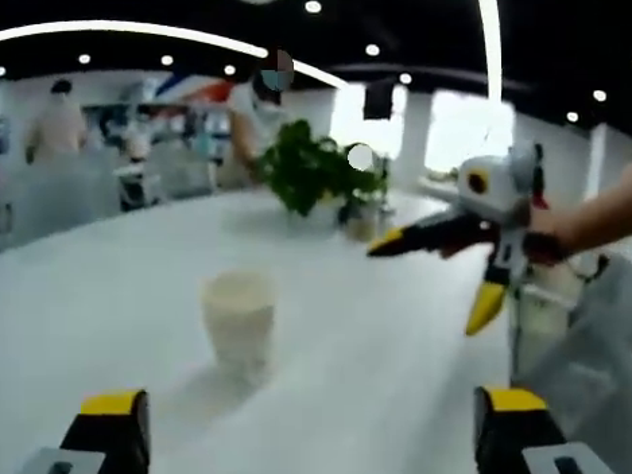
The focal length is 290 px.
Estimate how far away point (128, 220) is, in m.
0.841
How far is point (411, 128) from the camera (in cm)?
451.4
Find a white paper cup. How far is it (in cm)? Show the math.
Location: (237, 296)
Edges: (206, 327), (272, 327)
Size in the image = 272 - 206 = 66 px
Real size ≈ 6.4 cm
Distance from the camera = focal length * real size / size in the image = 290 * 6.4 / 66 = 28.1 cm
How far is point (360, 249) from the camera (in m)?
0.736
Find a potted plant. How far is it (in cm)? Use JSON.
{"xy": [306, 171], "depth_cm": 72.4}
